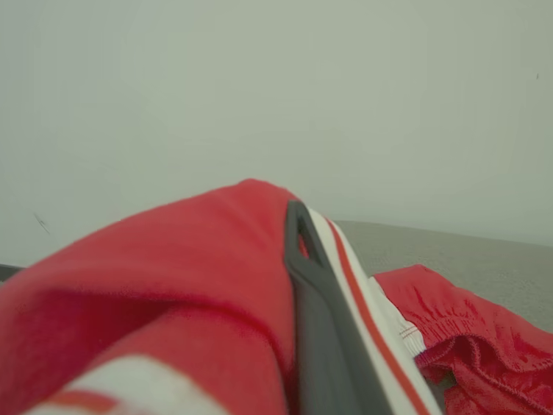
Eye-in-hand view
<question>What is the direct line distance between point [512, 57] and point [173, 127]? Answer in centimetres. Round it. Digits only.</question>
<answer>51</answer>
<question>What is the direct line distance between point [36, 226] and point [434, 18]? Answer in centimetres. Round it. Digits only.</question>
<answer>78</answer>
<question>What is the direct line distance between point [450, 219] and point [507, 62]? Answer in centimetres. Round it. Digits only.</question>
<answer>26</answer>
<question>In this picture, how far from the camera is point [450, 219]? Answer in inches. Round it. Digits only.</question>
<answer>25</answer>
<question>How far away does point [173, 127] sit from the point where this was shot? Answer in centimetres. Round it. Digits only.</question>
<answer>59</answer>
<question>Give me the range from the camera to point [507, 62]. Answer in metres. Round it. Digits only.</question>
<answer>0.52</answer>
